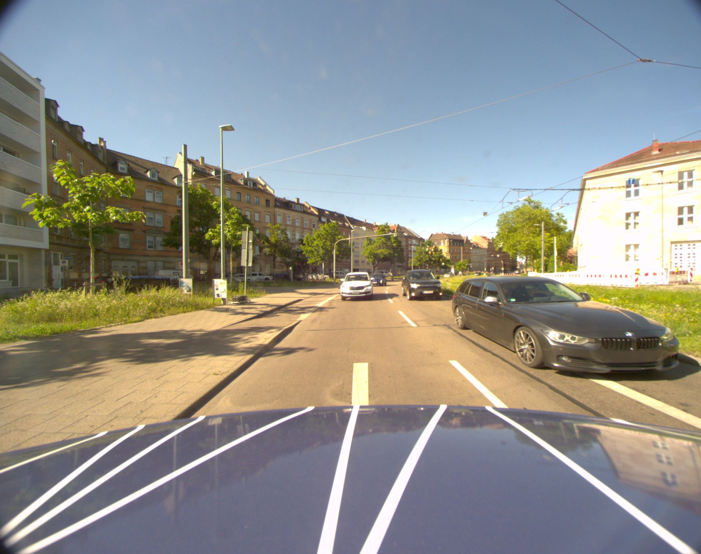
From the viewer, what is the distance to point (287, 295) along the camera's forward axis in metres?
19.0

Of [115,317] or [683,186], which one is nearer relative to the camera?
[115,317]

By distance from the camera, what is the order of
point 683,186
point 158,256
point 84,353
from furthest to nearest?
point 158,256, point 683,186, point 84,353

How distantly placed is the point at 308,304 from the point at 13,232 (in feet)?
84.3

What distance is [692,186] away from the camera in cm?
2464

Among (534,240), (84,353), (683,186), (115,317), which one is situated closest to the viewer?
(84,353)

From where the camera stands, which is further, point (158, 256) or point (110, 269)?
point (158, 256)

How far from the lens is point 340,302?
15.1m

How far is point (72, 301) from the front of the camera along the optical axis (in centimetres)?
933

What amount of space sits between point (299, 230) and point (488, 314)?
59734 mm

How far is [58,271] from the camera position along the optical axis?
26.1m

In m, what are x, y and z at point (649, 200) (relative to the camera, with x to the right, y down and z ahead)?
(31.71, -8.04, 26.39)

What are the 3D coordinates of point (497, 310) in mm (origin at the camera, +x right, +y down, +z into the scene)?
(2827, 632, 4867)

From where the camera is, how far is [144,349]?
571 cm

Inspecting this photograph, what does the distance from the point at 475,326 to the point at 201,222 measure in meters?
34.5

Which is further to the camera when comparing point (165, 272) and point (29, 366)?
point (165, 272)

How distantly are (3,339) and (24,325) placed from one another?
1373 millimetres

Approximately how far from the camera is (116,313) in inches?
341

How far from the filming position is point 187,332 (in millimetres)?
7294

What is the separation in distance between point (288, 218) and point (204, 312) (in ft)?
169

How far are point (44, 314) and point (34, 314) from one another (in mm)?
642

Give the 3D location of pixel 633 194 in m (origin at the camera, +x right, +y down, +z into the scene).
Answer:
(34.09, -9.85, 30.05)

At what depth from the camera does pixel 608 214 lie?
28.4 meters
